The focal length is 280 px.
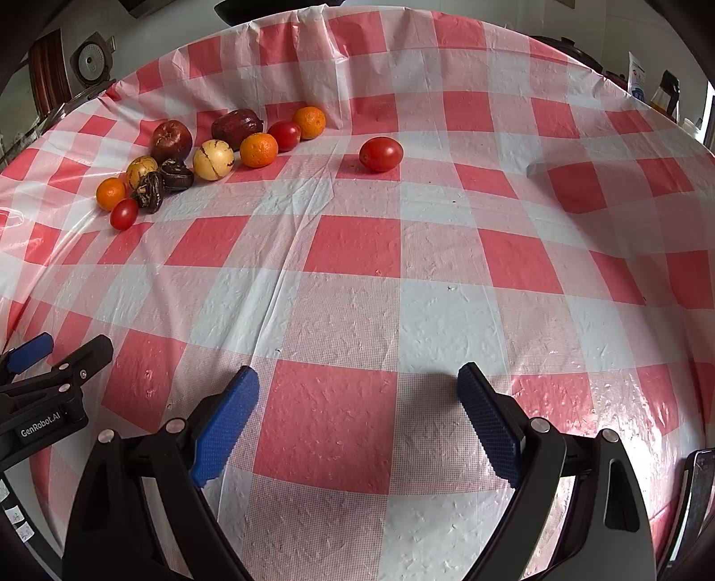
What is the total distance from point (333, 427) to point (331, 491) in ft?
0.10

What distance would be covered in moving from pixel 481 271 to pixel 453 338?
54 mm

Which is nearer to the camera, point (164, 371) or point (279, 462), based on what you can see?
point (279, 462)

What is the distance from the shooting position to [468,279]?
0.16 meters

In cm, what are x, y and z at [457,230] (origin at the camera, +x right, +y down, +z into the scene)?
(7.1, -4.6, 18.5)

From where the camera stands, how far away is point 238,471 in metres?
0.09

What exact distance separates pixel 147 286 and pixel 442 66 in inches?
13.90

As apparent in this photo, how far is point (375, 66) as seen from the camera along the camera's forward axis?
8.92 inches

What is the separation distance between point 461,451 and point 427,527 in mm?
37

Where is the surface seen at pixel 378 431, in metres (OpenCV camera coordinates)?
(0.008, 0.058, 0.107)

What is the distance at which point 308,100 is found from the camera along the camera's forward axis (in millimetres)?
267

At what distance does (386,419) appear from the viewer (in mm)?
111

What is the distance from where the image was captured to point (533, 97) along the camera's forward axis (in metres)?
0.21

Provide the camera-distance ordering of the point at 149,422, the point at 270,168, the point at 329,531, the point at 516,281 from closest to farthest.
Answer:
the point at 329,531 < the point at 149,422 < the point at 516,281 < the point at 270,168

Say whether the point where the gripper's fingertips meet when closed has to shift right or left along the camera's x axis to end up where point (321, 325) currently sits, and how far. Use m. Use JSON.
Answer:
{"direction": "left", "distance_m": 0.020}

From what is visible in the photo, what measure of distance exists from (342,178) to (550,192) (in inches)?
8.58

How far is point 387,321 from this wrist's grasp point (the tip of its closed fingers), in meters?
0.03

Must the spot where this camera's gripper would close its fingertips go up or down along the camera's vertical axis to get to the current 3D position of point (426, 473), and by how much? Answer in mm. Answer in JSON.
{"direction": "down", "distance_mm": 38}

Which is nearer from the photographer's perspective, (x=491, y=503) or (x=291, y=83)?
(x=491, y=503)

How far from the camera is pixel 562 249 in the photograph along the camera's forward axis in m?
0.18

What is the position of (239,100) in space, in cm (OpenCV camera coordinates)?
(-15.3, -25.1, 26.3)

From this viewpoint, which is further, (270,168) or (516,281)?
(270,168)

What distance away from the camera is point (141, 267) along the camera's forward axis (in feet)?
0.56

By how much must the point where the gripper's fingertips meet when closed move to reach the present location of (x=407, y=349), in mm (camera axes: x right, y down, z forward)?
(23, -10, 2)

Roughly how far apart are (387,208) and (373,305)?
8.9 centimetres

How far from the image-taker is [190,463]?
0.06 metres

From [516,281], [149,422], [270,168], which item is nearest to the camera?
[149,422]
